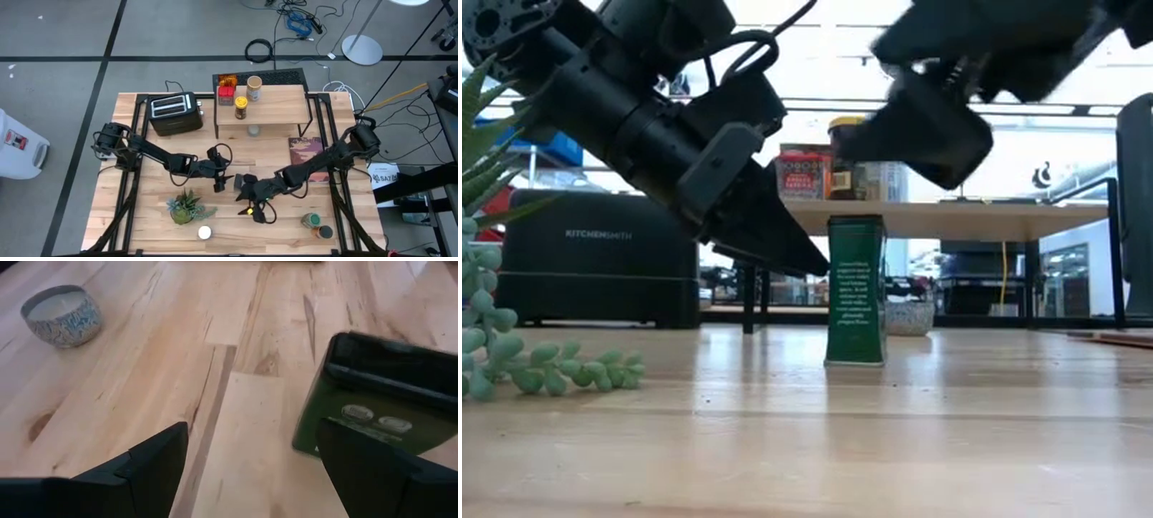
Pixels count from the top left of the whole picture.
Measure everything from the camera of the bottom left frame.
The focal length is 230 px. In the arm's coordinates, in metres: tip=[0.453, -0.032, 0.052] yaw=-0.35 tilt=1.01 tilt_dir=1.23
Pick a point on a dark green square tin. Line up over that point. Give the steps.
Dark green square tin: at (378, 397)
Where the gripper would land: (248, 471)
Gap right in the picture ≈ 0.051 m
Gap up in the picture ≈ 0.004 m
Picture right, in the arm's axes = (cos(yaw), sin(yaw)) = (cos(-0.35), sin(-0.35)) = (0.939, -0.343)
Picture up, in the arm's axes = (-sin(yaw), cos(yaw)) = (0.343, 0.939)
Move = gap right × picture right + gap up × picture up = 0.051 × (0.939, -0.343) + 0.004 × (0.343, 0.939) = (0.049, -0.014) m
Goal = tip + move = (0.453, -0.032) + (0.049, -0.014) = (0.502, -0.046) m
Length of the move = √(0.049² + (-0.014)²) = 0.051 m
Already lined up (within 0.02 m)? 0.051 ≥ 0.02, so no
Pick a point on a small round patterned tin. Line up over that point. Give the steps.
Small round patterned tin: at (62, 314)
Where the gripper would land: (248, 471)
Gap right in the picture ≈ -0.159 m
Gap up in the picture ≈ 0.127 m
Picture right, in the arm's axes = (cos(yaw), sin(yaw)) = (cos(-0.35), sin(-0.35)) = (0.939, -0.343)
Picture up, in the arm's axes = (-sin(yaw), cos(yaw)) = (0.343, 0.939)
Move = gap right × picture right + gap up × picture up = -0.159 × (0.939, -0.343) + 0.127 × (0.343, 0.939) = (-0.106, 0.174) m
Goal = tip + move = (0.453, -0.032) + (-0.106, 0.174) = (0.347, 0.142) m
Length of the move = √((-0.106)² + 0.174²) = 0.204 m
Already lined up (within 0.02 m)? 0.204 ≥ 0.02, so no
